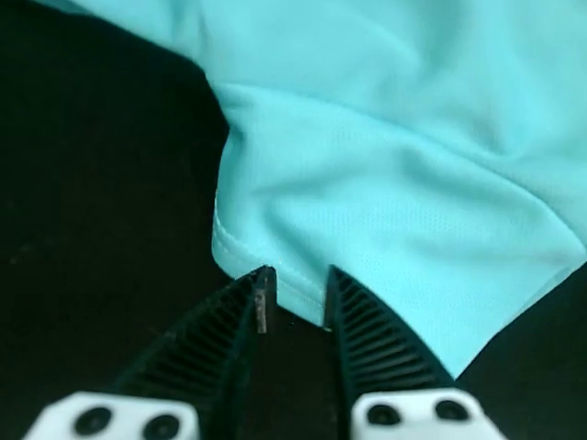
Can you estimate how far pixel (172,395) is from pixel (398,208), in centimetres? That's roughly 9.7 cm.
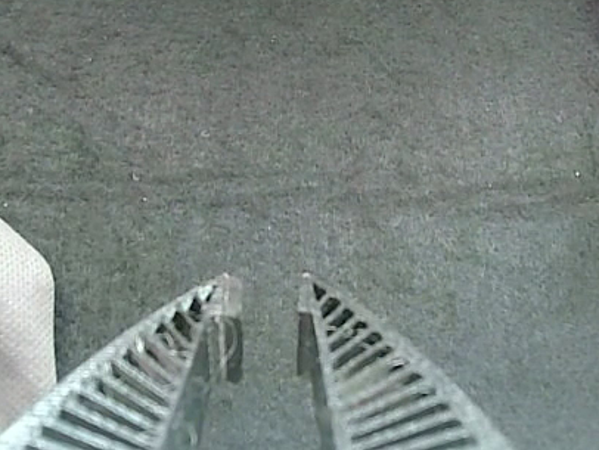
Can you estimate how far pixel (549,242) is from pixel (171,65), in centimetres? That's roughly 12.5 cm.
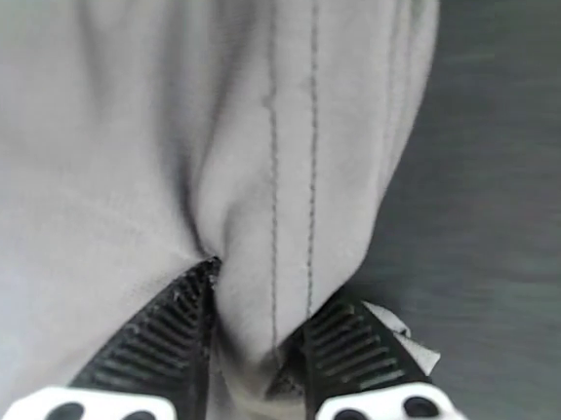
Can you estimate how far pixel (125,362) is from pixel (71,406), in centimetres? That's roughly 1.3 cm.
